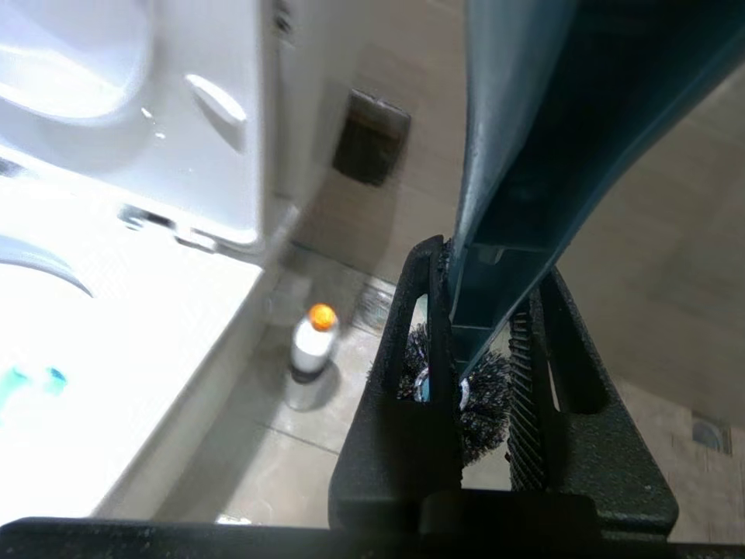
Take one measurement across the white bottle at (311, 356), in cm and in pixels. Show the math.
Physical size: about 5.4 cm
Endpoints: (290, 351), (327, 361)
Apparent size = sqrt((327 - 290)^2 + (361 - 351)^2) = 38 px
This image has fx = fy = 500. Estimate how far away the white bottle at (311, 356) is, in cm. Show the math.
Distance from the camera = focal length * physical size / apparent size = 500 * 5.4 / 38 = 71.1 cm
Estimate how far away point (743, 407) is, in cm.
102.1
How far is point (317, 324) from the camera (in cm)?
67.2
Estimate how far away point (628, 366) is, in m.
1.008
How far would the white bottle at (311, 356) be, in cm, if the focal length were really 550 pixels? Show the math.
Distance from the camera = focal length * physical size / apparent size = 550 * 5.4 / 38 = 78.2 cm
